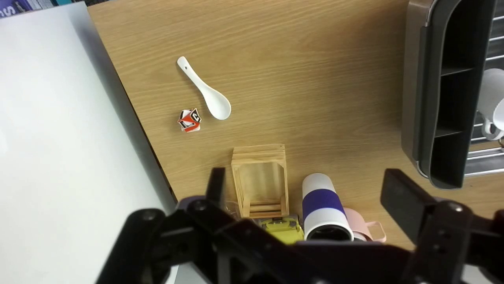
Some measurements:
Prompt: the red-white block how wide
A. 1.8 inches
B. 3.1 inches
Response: A

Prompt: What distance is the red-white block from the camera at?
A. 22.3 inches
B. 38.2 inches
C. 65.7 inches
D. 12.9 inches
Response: A

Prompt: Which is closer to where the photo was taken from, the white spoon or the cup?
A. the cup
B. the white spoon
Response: A

